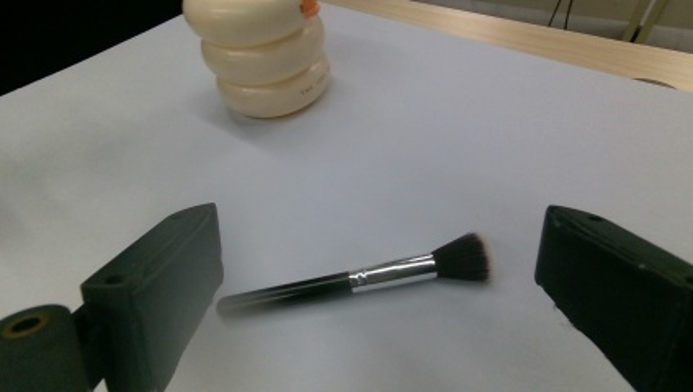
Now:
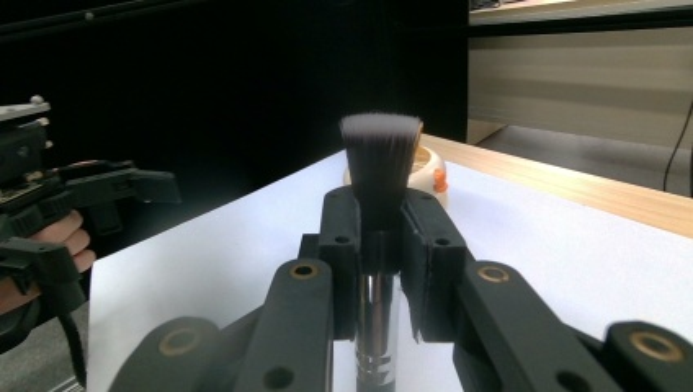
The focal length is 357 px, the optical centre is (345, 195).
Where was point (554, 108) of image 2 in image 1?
out of view
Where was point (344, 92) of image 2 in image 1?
out of view
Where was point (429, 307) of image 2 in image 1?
on the gripper
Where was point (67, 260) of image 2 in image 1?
moved
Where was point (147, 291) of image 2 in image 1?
out of view
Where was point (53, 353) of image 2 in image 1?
out of view
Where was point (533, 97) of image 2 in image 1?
out of view
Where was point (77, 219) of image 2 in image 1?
out of view
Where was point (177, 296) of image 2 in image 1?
out of view
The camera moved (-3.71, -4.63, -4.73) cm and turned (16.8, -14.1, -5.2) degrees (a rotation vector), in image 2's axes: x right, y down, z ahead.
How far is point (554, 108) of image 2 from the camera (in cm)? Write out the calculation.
In image 1: out of view, so can't triangulate
Estimated depth ≈ 142.3 cm
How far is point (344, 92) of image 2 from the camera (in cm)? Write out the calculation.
In image 1: out of view, so can't triangulate
Estimated depth ≈ 114.2 cm
